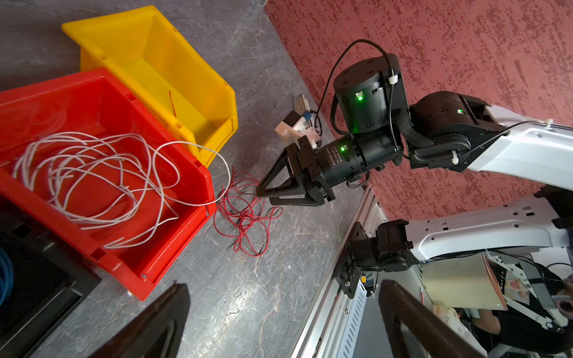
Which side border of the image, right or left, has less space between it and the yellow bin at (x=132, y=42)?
left
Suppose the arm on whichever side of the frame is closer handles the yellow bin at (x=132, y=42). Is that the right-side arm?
no
